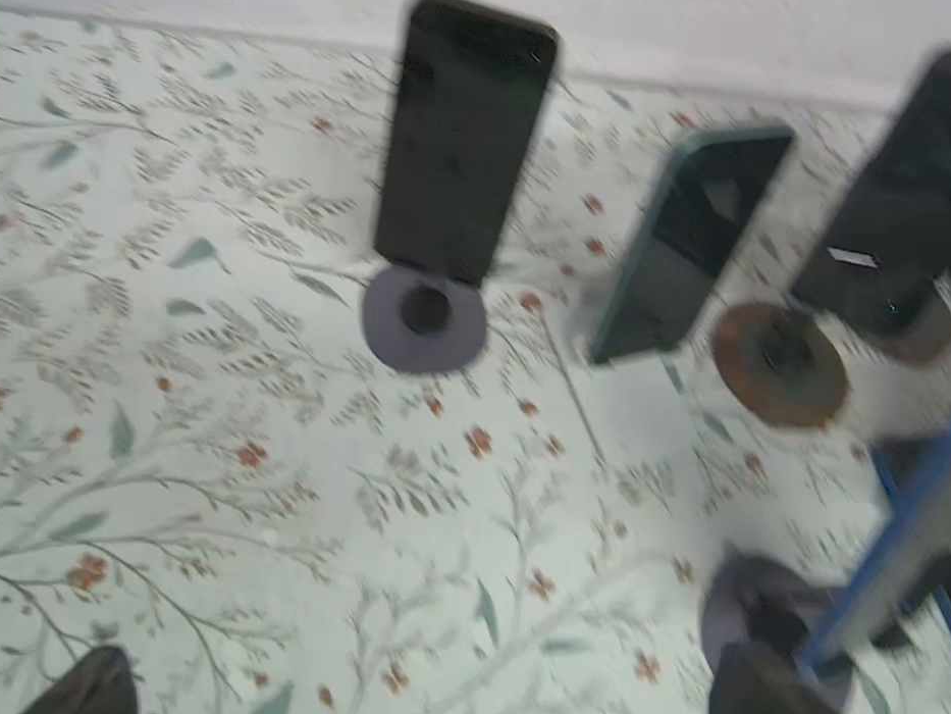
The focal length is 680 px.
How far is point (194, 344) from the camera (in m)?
0.399
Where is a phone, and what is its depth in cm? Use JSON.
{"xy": [706, 199], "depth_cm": 32.8}
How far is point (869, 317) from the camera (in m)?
0.409
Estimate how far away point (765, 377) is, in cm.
44.3
